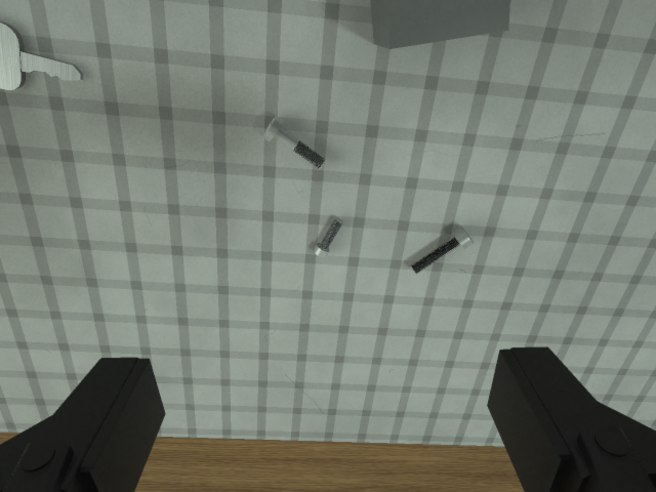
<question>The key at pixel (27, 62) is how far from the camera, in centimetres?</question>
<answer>approx. 17.5 centimetres</answer>
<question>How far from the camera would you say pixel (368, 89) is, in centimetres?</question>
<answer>approx. 18.8 centimetres</answer>
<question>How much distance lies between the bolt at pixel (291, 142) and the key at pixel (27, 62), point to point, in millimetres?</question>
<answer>approx. 114 millimetres</answer>
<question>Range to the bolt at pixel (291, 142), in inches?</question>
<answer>approx. 7.5 inches</answer>
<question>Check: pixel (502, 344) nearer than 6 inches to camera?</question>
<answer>nope</answer>
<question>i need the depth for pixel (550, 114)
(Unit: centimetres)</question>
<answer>approx. 19.6 centimetres</answer>
